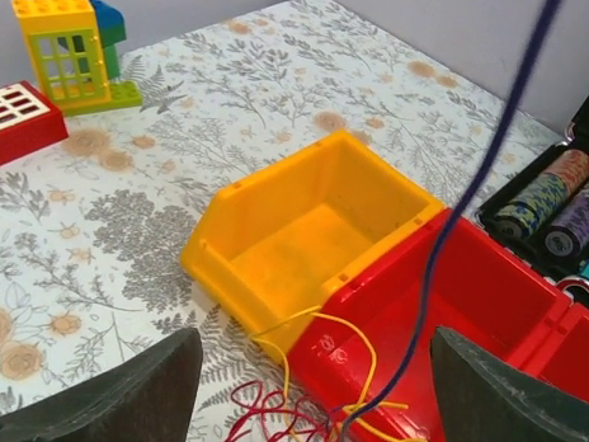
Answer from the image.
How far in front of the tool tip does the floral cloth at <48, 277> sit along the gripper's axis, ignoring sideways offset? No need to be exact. Approximately 7 in.
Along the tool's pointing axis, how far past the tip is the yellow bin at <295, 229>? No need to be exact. 10 in forward.
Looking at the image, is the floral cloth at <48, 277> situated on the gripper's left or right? Left, no doubt.
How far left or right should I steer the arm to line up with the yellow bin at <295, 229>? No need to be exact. 1 in left.
